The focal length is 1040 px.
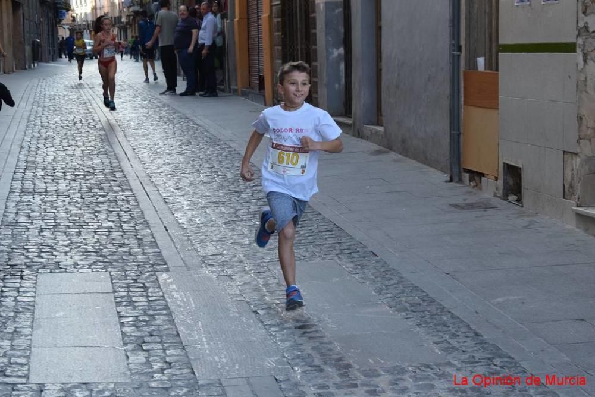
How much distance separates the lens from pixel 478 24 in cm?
995

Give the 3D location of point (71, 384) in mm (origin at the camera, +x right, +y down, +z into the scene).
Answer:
(-1013, 834, 4656)

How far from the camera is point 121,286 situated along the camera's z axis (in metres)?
6.51

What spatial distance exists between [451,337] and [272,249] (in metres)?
2.55

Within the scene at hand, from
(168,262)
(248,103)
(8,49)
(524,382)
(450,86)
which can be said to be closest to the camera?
(524,382)

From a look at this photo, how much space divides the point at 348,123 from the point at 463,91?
4.72 meters

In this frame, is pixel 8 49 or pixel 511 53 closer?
pixel 511 53

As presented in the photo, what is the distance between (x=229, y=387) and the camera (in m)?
4.65

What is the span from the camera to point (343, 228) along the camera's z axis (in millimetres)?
8258

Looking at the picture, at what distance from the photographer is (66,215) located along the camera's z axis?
893cm

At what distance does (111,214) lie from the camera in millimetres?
9016

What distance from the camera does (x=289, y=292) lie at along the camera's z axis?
5.89m

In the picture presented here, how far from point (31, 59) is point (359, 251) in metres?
43.7

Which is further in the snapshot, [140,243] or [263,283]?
[140,243]

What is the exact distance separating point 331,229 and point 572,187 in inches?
74.8

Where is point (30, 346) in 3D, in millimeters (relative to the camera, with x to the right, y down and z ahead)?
(-1347, 746, 5238)

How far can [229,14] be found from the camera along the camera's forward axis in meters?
23.9

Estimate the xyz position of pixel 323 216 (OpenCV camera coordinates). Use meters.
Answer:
(0.23, 0.15, 8.83)

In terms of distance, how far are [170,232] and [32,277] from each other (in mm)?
1775

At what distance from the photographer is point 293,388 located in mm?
4621

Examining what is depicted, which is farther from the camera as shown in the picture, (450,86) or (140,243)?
(450,86)

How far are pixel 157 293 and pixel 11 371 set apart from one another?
1.61m

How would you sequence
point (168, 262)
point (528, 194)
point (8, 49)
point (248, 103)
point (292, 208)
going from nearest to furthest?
point (292, 208)
point (168, 262)
point (528, 194)
point (248, 103)
point (8, 49)
